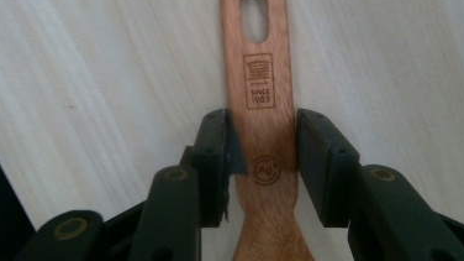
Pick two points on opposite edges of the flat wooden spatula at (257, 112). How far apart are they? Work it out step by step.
Actual span ≈ 2.3 cm
Opposite edges: (231, 114), (294, 110)
Apparent span = √((294 − 231)² + (114 − 110)²) = 63 px
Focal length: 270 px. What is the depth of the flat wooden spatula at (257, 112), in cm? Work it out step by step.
Depth = focal length × actual span / apparent span = 270 × 2.3 / 63 = 9.9 cm
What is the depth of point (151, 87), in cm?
11.3
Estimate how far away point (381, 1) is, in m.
0.11
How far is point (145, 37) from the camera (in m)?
0.11
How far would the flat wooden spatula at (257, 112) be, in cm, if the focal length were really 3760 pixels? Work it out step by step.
Depth = focal length × actual span / apparent span = 3760 × 2.3 / 63 = 137.3 cm
